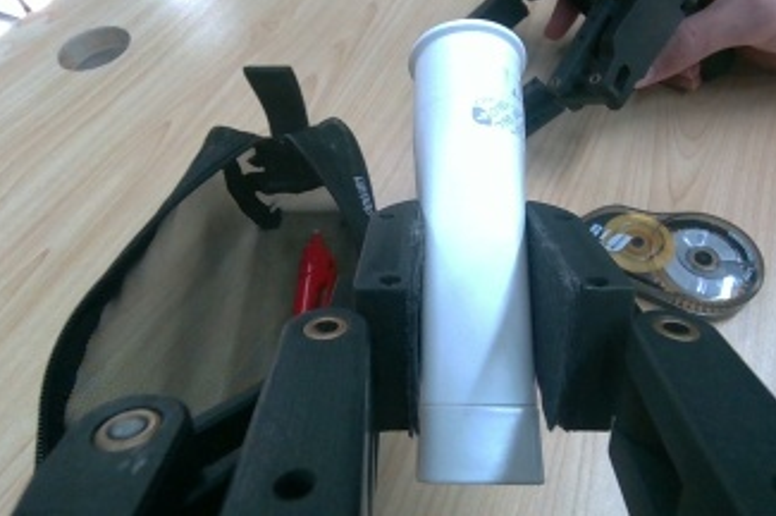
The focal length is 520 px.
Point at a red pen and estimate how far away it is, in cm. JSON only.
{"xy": [313, 275], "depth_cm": 23.1}
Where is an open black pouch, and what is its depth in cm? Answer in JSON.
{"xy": [192, 290], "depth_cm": 24.4}
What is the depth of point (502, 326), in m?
0.090
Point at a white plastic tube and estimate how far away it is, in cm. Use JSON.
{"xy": [471, 240], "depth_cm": 9.4}
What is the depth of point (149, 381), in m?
0.220
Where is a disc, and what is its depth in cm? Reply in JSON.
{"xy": [681, 259], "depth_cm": 22.2}
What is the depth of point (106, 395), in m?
0.218
